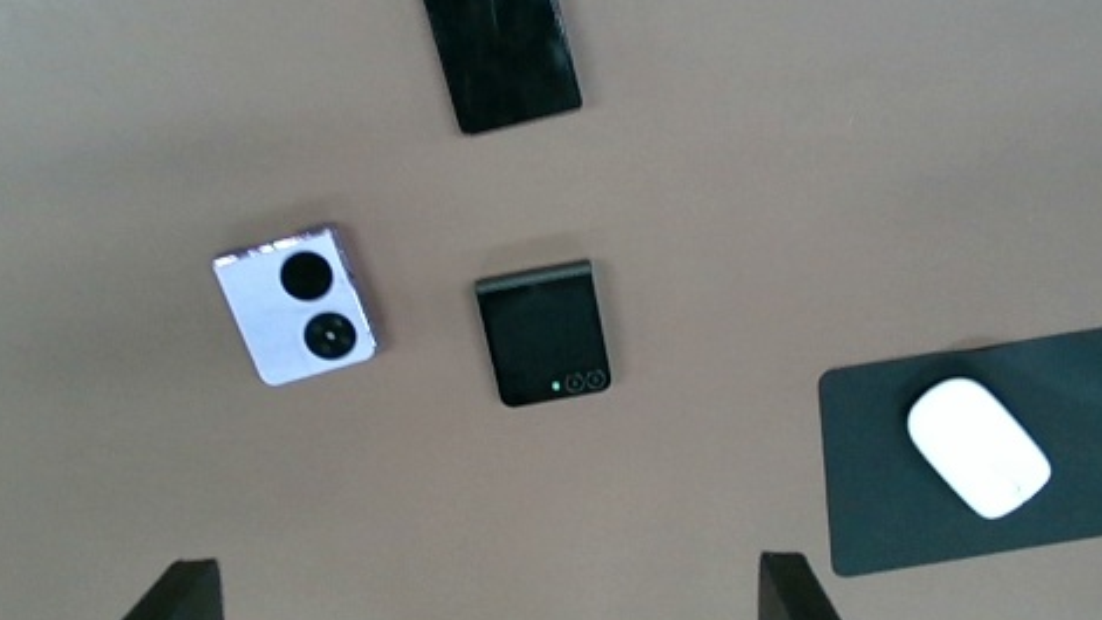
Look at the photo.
How far off is the lilac phone at pixel [298, 307] from whoever took this picture (inches)? Answer in JSON. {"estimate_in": 21.2}
how far is it the small black phone at pixel [546, 335] to the lilac phone at pixel [298, 307]
Report lengths in inches. Answer in JSON. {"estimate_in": 5.9}
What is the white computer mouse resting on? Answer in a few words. A dark mouse pad
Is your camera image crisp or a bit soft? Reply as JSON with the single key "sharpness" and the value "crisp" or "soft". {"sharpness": "soft"}
At what distance from the camera does the small black phone at pixel [546, 335] appear (inches)? Answer in JSON. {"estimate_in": 21.8}
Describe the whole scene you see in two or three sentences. I'm looking down at a plain beige-brown surface with a pale lilac folded phone on the left, a black folded one near the middle and a dark flat device cut off by the top edge. On the right, a white mouse sits on a dark pad. Two dark gripper tips show at the bottom edge.
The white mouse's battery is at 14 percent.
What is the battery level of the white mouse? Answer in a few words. 14 percent
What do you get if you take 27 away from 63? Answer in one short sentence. Taking 27 away from 63 leaves 36.
